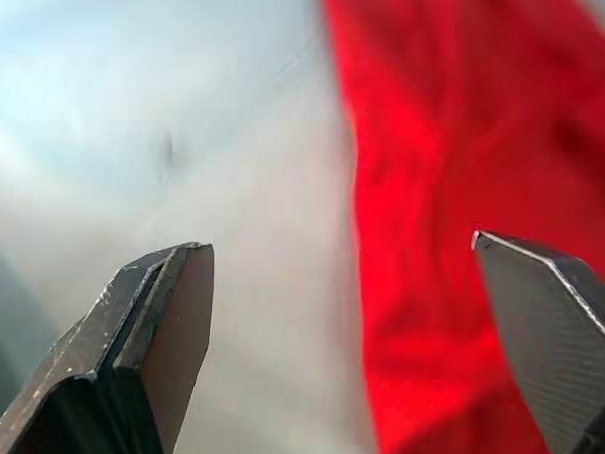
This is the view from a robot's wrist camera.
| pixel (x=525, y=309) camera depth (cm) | 7.8 |
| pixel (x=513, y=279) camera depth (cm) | 8.4 |
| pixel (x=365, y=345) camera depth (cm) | 13.9 |
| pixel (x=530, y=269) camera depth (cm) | 7.7 |
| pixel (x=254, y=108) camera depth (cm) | 21.5 |
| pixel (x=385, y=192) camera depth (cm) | 18.4 |
